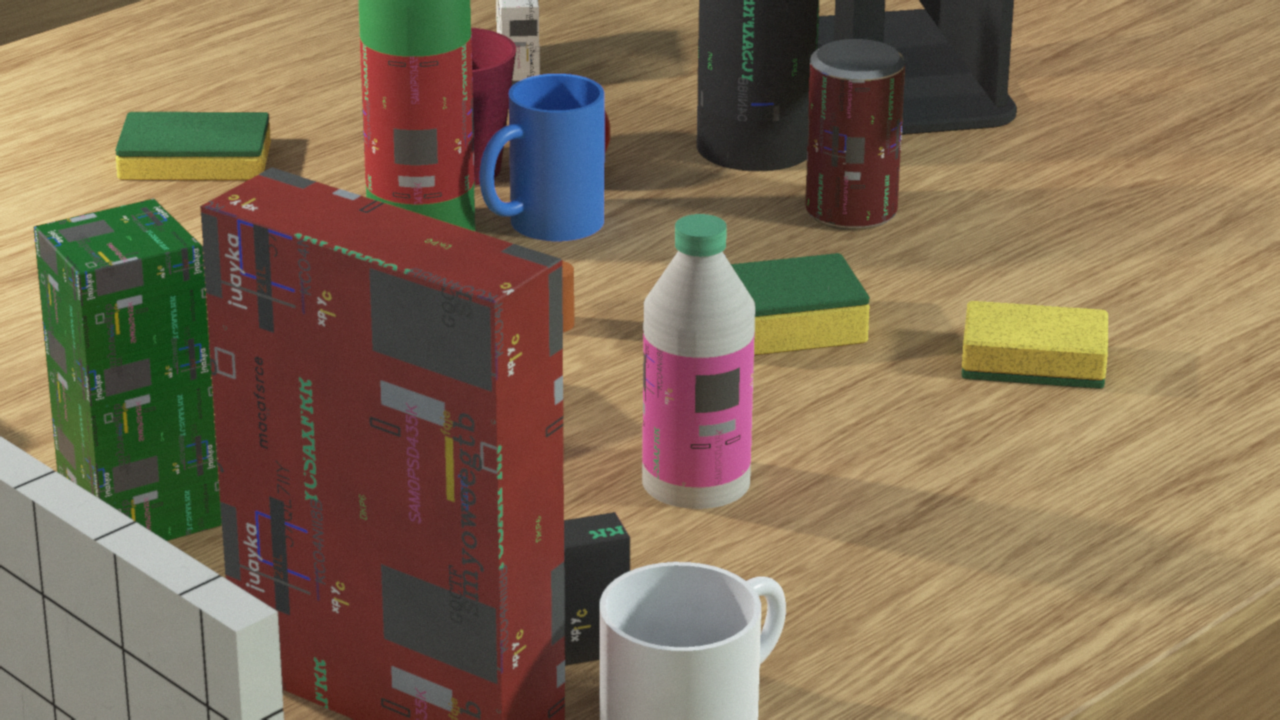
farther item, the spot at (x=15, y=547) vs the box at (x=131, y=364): box at (x=131, y=364)
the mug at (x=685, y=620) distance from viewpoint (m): 1.7
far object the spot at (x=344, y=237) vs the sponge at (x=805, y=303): sponge at (x=805, y=303)
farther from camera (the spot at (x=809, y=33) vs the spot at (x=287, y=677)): spot at (x=809, y=33)
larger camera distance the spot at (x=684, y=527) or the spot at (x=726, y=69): spot at (x=726, y=69)
